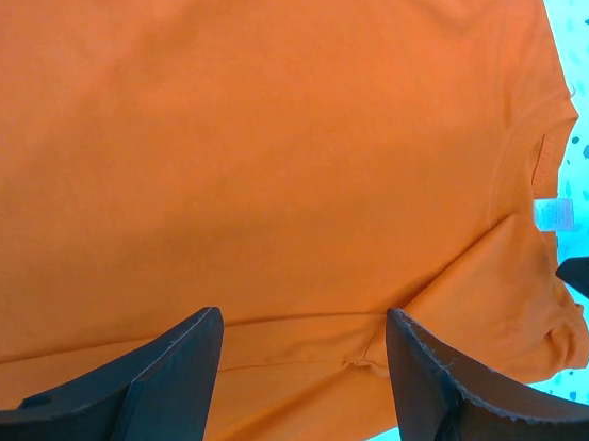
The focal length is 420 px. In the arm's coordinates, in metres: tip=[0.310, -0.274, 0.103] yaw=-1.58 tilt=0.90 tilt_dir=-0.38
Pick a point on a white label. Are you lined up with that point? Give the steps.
White label: at (554, 213)
Going straight down, the gripper lands at: (240, 288)
Error right in the image ≈ 0.246 m
Error up in the image ≈ 0.048 m
Image right, in the arm's axes = (cos(yaw), sin(yaw)) = (cos(-1.58), sin(-1.58)) = (-0.009, -1.000)
Image up, in the arm's axes = (-sin(yaw), cos(yaw)) = (1.000, -0.009)
Move = error right × image right + error up × image up = 0.246 × (-0.009, -1.000) + 0.048 × (1.000, -0.009) = (0.046, -0.246) m
Target = tip + move = (0.310, -0.274) + (0.046, -0.246) = (0.356, -0.520) m
Length of the move = √(0.046² + (-0.246)²) = 0.250 m
Lined up (within 0.02 m)? 0.250 ≥ 0.02, so no
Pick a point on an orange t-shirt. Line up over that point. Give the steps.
Orange t-shirt: at (305, 162)
Going straight down, the gripper lands at: (240, 288)
Error right in the image ≈ 0.038 m
Error up in the image ≈ 0.072 m
Image right, in the arm's axes = (cos(yaw), sin(yaw)) = (cos(-1.58), sin(-1.58)) = (-0.009, -1.000)
Image up, in the arm's axes = (-sin(yaw), cos(yaw)) = (1.000, -0.009)
Move = error right × image right + error up × image up = 0.038 × (-0.009, -1.000) + 0.072 × (1.000, -0.009) = (0.072, -0.039) m
Target = tip + move = (0.310, -0.274) + (0.072, -0.039) = (0.382, -0.313) m
Length of the move = √(0.072² + (-0.039)²) = 0.082 m
Lined up already (within 0.02 m)? 0.082 ≥ 0.02, so no
